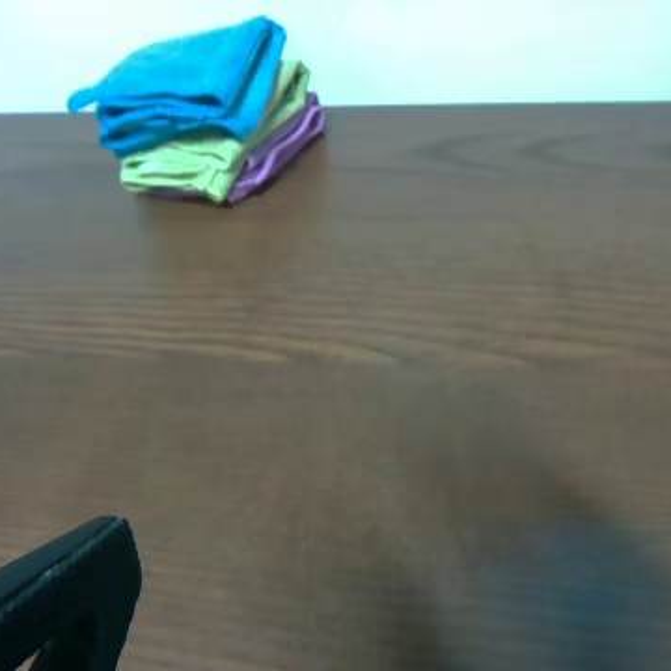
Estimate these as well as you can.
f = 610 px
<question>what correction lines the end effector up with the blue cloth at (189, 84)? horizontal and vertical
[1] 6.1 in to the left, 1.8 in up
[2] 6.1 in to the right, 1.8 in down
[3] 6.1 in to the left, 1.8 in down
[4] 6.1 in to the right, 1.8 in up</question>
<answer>1</answer>
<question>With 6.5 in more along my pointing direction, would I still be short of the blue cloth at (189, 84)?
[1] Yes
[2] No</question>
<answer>1</answer>
